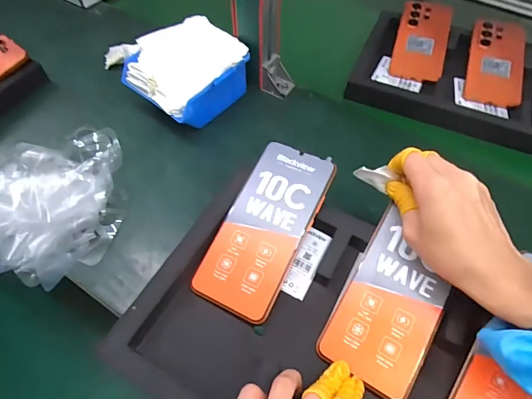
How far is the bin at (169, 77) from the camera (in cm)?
49.6
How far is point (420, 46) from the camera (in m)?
0.57
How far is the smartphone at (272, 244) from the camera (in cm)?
34.2
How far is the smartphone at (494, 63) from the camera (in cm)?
55.4
